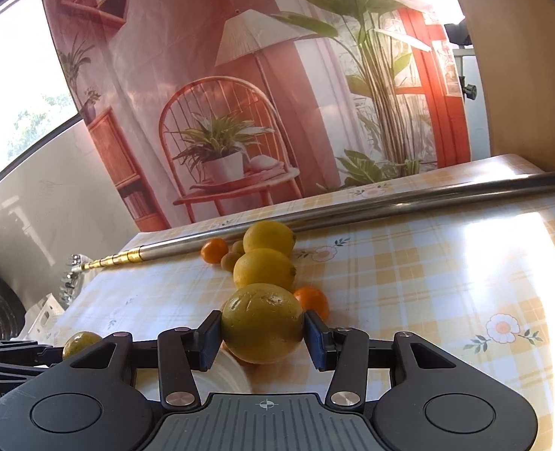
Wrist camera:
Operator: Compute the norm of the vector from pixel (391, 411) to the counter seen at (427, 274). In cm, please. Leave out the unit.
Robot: 23.2
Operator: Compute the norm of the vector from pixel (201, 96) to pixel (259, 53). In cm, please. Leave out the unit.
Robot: 21.6
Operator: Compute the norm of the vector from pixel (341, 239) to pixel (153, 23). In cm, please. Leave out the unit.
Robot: 83.4
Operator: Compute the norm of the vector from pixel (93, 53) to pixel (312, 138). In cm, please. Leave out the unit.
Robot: 84.9
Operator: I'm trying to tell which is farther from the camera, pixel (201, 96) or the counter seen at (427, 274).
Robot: pixel (201, 96)
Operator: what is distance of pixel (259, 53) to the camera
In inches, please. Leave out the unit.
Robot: 25.2
